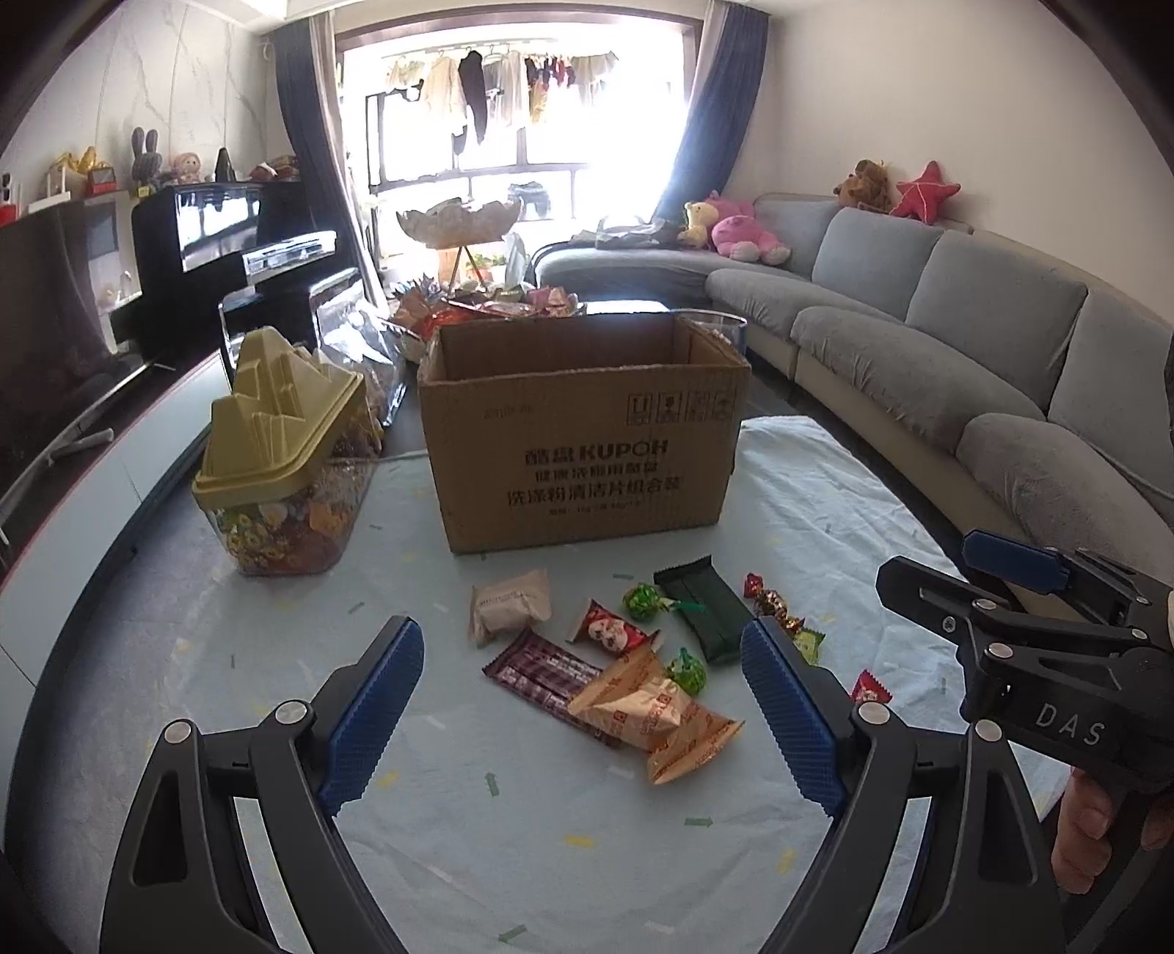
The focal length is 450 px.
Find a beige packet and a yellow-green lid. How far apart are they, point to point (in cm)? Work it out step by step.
Beige packet: at (509, 601), depth ≈ 27.8 cm
Yellow-green lid: at (285, 455), depth ≈ 28.6 cm
Offset across the image ≈ 20.2 cm
Depth offset = 28.6 − 27.8 = 0.8 cm
Straight-line distance = √(offset across the image² + depth offset²) = √(20.2² + 0.8²) = 20.2 cm
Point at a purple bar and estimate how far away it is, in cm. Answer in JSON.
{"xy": [543, 672], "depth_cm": 26.1}
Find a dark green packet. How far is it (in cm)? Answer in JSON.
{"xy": [700, 605], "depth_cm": 30.0}
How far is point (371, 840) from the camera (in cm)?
17.1
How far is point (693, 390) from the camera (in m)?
0.294
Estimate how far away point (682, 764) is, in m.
0.196
